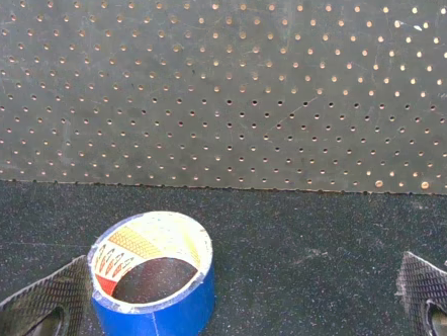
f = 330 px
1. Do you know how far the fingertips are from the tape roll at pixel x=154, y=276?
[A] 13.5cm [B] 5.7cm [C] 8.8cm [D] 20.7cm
D
